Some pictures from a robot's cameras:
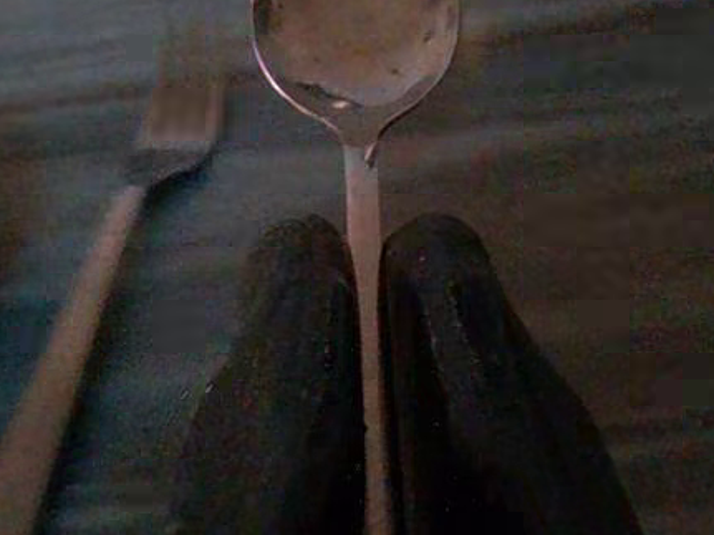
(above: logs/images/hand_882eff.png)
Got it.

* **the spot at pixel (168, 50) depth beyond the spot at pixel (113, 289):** 0.060 m
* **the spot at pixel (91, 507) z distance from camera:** 0.105 m
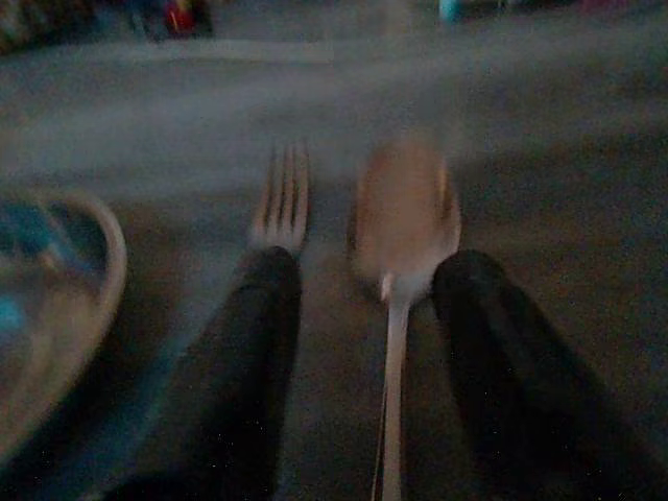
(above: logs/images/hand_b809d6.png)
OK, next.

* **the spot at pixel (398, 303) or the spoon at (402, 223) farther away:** the spoon at (402, 223)
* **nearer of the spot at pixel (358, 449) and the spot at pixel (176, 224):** the spot at pixel (358, 449)
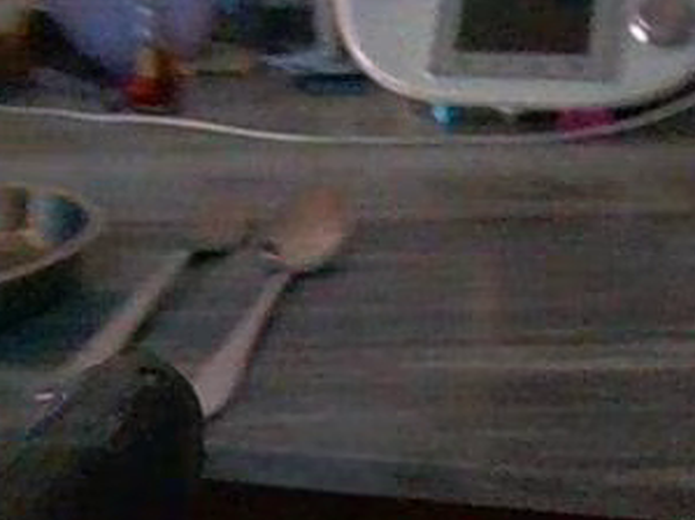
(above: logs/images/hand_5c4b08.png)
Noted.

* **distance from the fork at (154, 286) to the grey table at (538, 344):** 0.163 m
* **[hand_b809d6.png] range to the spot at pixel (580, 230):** 0.132 m
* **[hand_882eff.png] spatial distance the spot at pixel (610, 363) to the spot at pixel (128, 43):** 0.165 m
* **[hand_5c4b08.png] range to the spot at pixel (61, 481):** 0.071 m
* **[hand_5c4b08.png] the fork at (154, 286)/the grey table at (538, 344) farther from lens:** the fork
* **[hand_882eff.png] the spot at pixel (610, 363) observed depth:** 0.116 m
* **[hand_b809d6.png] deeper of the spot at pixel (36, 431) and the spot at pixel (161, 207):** the spot at pixel (161, 207)
